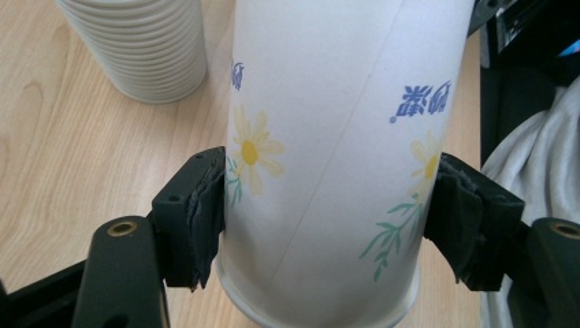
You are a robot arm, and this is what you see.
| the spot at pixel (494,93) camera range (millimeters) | 307 |
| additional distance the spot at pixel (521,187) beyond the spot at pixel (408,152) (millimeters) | 178 |
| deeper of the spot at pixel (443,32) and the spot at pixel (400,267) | spot at pixel (400,267) |
